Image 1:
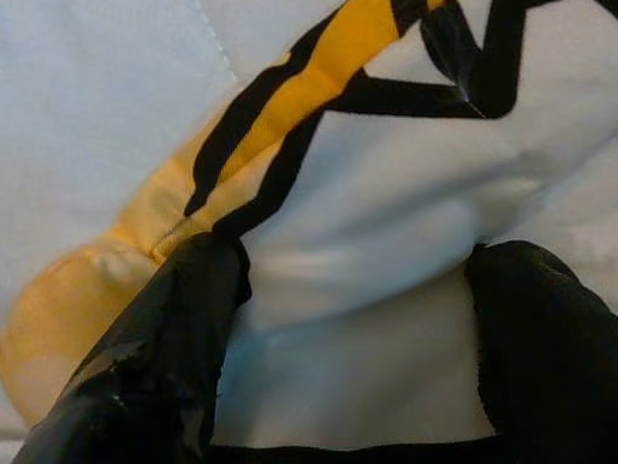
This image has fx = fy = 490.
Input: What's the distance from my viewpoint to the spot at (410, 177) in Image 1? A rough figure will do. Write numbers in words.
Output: Eight centimetres
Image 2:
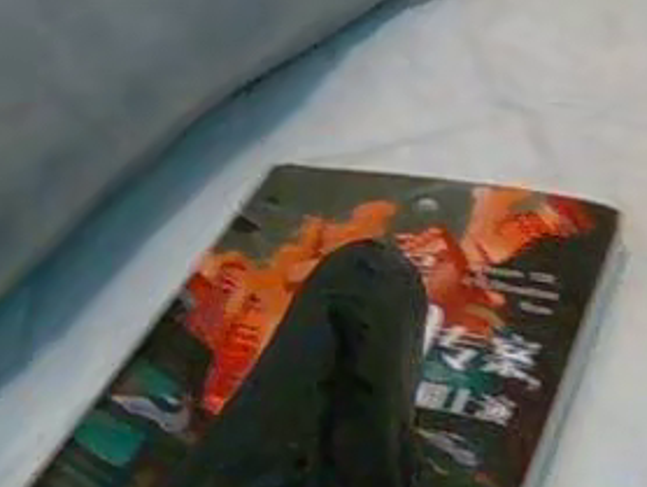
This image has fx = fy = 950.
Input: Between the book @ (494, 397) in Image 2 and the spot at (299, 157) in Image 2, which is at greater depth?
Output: The spot at (299, 157) in Image 2
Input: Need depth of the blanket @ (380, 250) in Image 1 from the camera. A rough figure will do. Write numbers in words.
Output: Nine centimetres
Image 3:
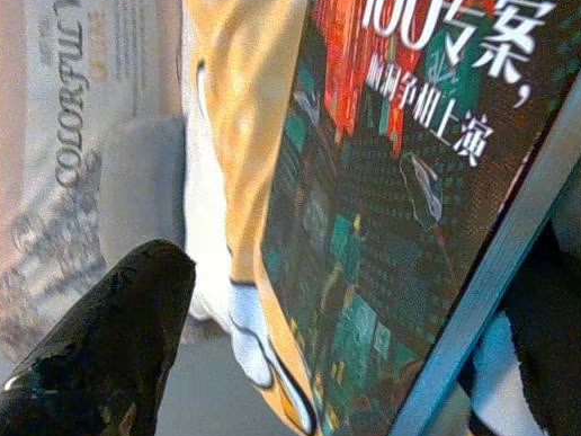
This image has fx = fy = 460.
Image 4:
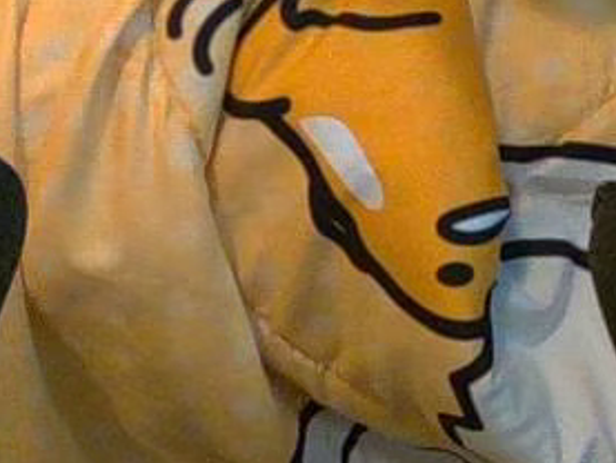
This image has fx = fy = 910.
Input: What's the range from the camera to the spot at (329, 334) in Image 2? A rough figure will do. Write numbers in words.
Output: Eight centimetres
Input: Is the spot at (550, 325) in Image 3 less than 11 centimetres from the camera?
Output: Yes
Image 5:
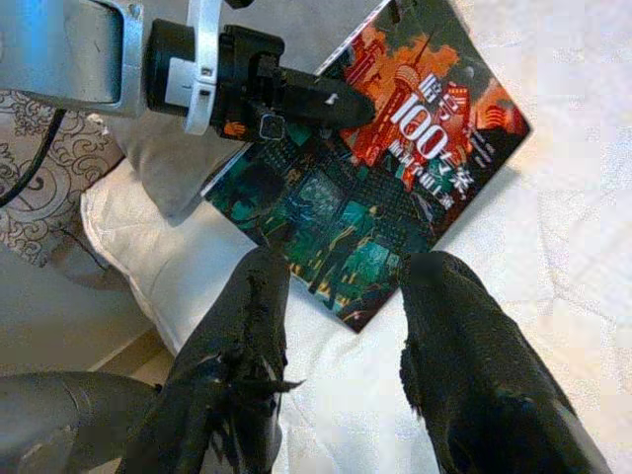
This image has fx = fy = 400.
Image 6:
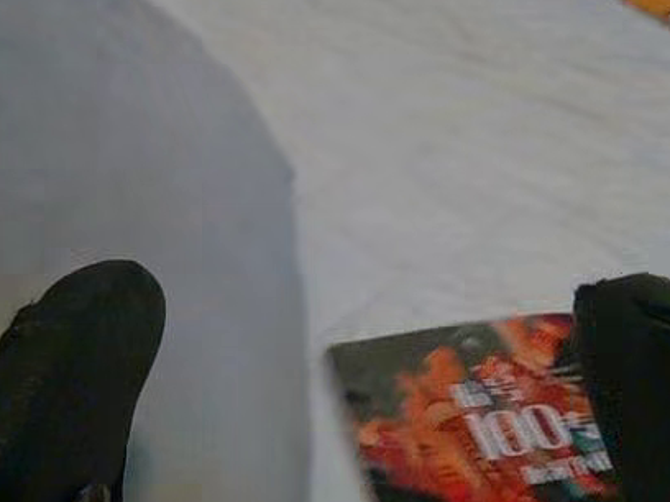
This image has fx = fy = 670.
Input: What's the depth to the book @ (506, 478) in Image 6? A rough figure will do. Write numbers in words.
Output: Twenty-eight centimetres
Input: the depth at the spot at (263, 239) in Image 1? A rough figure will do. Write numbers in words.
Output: Nine centimetres
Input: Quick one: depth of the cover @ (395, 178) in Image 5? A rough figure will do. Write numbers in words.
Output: Twenty-eight centimetres
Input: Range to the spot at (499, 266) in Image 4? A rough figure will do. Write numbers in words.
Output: Thirty-one centimetres
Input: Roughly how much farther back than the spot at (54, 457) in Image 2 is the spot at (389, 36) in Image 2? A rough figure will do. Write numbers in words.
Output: Thirteen centimetres
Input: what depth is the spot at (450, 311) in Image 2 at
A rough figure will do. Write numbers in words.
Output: Thirty centimetres
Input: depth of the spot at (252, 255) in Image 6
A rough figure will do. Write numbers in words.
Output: Twenty-one centimetres
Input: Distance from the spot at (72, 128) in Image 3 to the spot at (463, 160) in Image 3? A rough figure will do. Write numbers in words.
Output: One hundred sixteen centimetres
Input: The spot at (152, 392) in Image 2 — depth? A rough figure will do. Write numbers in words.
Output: Thirty-one centimetres
